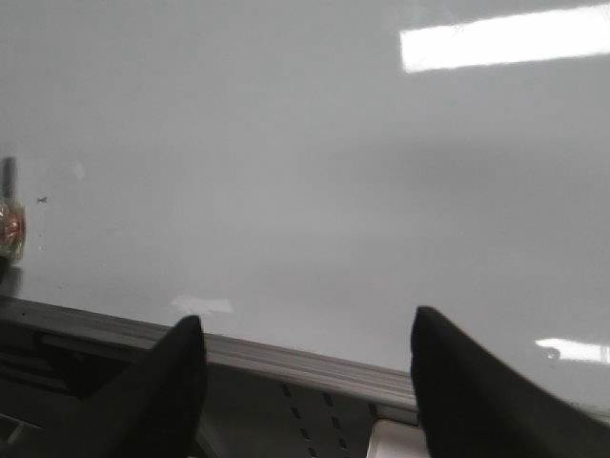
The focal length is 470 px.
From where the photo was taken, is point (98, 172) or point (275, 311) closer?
point (275, 311)

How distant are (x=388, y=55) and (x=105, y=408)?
0.868 ft

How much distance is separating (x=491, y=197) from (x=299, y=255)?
120 millimetres

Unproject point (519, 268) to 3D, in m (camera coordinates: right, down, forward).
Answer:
(0.117, 0.027, 0.260)

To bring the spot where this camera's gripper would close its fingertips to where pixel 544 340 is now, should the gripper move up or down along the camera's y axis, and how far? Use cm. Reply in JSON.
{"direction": "down", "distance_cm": 3.4}

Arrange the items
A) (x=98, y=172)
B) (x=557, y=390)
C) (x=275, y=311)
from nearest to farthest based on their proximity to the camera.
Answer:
(x=557, y=390) → (x=275, y=311) → (x=98, y=172)

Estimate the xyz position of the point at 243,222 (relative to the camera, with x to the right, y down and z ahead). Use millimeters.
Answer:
(-44, 2, 314)

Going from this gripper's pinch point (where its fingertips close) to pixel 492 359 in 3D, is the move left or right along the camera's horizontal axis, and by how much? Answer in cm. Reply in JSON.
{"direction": "right", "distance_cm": 3.4}

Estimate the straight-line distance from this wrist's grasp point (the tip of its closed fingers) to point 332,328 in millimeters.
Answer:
181

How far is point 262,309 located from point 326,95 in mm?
145

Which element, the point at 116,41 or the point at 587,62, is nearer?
the point at 587,62

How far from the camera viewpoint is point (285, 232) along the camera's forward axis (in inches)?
11.98

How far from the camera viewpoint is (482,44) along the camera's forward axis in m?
0.274

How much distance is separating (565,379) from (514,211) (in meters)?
0.093

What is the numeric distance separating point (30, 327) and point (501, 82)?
0.372m

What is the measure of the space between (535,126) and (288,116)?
148mm

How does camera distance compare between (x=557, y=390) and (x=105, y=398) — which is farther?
(x=557, y=390)

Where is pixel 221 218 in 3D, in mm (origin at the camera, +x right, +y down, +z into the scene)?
(-60, -1, 319)

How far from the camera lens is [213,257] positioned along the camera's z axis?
1.051 ft

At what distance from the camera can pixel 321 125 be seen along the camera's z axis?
0.300 metres

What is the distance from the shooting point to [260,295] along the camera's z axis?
0.309 meters

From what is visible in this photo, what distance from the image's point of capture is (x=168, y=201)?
0.334 meters

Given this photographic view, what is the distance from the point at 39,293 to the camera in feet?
1.201

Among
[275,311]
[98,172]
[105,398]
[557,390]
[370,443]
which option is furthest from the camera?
[370,443]

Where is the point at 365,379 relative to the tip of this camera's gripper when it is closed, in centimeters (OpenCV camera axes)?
(3.2, 6.1, 15.4)

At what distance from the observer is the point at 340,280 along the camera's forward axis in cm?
29.2

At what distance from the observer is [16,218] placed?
378 mm
